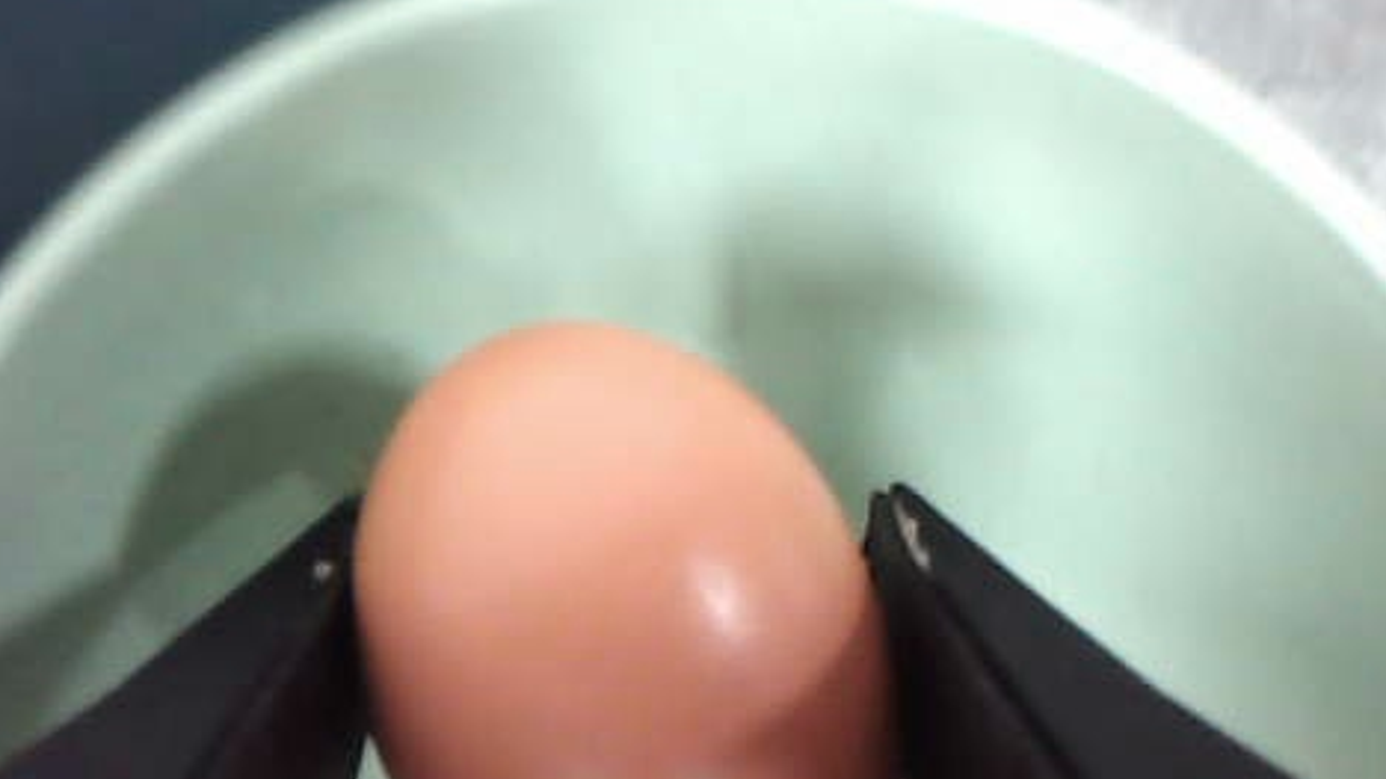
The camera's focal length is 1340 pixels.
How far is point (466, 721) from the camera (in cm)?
10.0
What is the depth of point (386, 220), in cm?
13.2
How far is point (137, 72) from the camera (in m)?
0.161
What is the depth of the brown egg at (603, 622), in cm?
10.6
